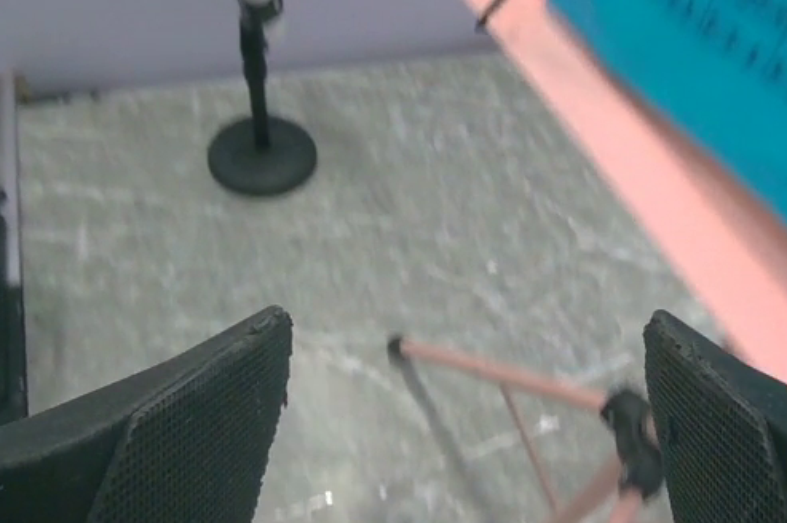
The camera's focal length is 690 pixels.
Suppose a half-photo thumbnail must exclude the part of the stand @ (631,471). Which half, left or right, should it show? Left.
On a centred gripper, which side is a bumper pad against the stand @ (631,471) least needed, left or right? Left.
